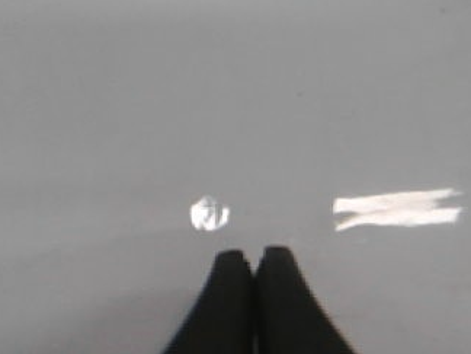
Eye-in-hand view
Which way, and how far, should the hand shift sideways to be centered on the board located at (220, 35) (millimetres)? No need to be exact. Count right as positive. -7
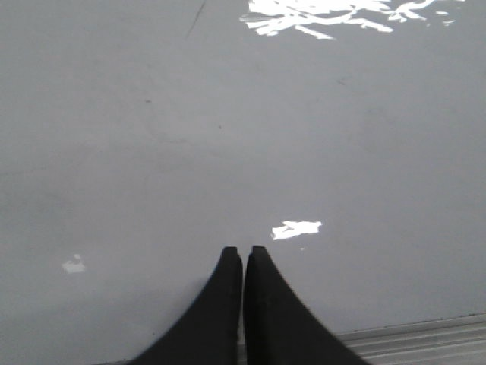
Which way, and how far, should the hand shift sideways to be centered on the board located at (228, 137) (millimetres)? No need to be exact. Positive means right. -5
